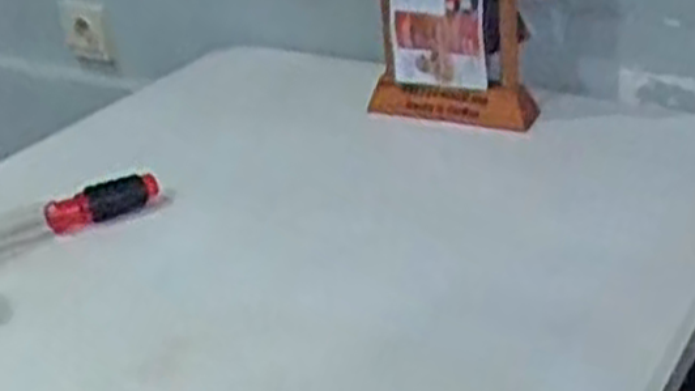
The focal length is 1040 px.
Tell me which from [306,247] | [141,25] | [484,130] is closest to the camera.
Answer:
[306,247]

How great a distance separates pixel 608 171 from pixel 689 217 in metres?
0.088

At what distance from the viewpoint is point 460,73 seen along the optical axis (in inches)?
42.68

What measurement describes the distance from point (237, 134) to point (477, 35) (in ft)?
0.865

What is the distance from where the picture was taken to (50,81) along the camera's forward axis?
1.838m

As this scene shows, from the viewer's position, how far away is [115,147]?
1017mm

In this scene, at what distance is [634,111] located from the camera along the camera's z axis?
1.058 m

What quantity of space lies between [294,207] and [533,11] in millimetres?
331

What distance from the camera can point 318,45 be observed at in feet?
4.409

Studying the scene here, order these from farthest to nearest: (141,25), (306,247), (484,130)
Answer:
1. (141,25)
2. (484,130)
3. (306,247)

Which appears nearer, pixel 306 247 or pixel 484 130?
pixel 306 247

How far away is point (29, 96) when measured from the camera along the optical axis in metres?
1.904

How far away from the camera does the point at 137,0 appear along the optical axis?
4.939 feet

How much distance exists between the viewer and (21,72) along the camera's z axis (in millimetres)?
1877

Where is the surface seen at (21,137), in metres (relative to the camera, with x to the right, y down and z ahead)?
(-0.597, -0.107, 1.986)

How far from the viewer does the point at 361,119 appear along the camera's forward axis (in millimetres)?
1103

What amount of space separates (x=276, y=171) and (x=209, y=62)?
0.227m

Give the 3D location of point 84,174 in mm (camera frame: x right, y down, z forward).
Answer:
(-247, -20, 1013)

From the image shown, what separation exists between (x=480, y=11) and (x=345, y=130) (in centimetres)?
18.4

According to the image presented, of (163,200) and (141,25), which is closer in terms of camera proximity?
(163,200)

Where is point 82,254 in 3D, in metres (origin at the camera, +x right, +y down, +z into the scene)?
(-0.230, 0.051, 0.940)

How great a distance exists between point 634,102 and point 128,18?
0.794m
